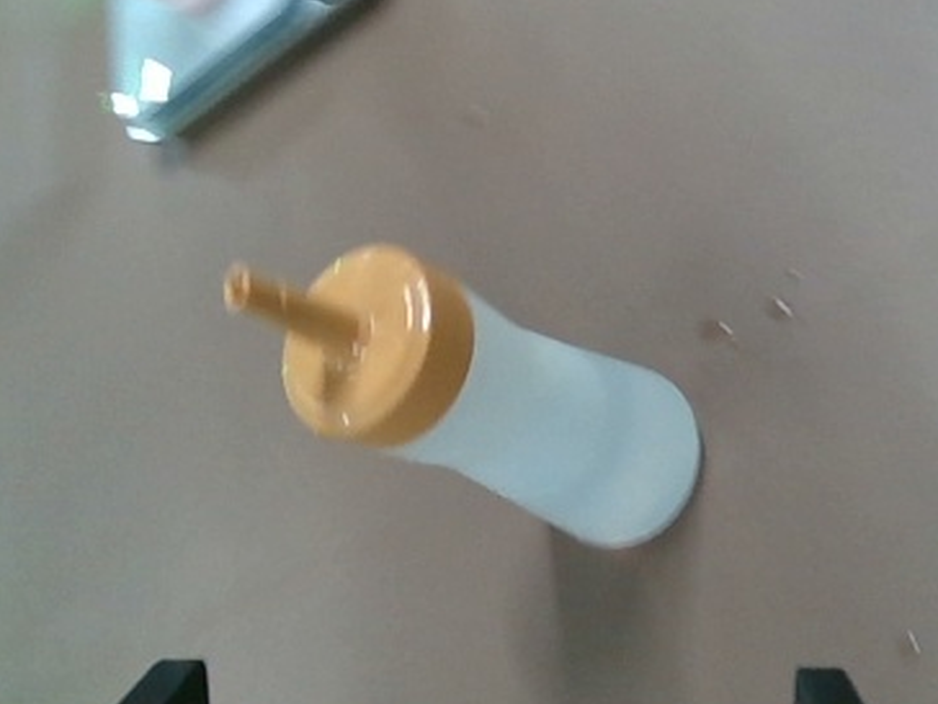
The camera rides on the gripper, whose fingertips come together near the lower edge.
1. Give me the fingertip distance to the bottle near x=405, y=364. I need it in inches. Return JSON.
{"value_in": 4.0}
